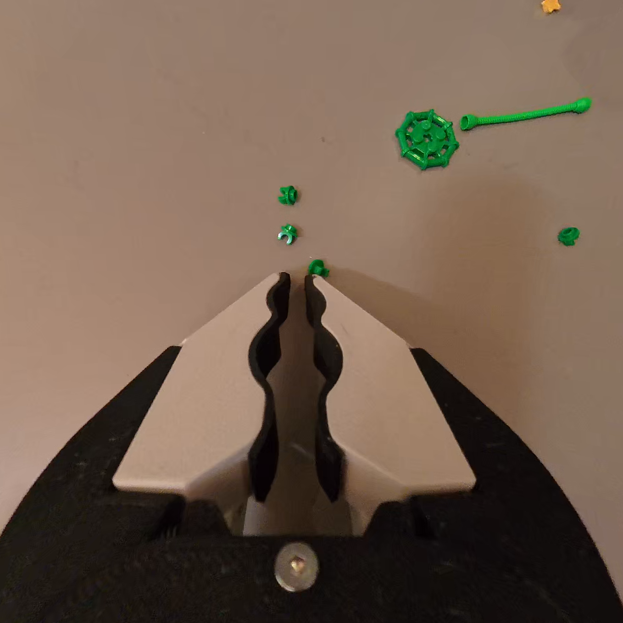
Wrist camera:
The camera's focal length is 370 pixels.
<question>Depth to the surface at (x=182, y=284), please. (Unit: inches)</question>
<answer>5.8</answer>
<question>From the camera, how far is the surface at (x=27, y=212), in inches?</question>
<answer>5.7</answer>
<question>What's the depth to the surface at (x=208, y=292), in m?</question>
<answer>0.149</answer>
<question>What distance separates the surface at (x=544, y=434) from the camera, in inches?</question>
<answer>6.3</answer>
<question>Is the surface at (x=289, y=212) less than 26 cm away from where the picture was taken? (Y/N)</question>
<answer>Y</answer>
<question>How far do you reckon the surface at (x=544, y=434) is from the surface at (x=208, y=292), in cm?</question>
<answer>15.4</answer>
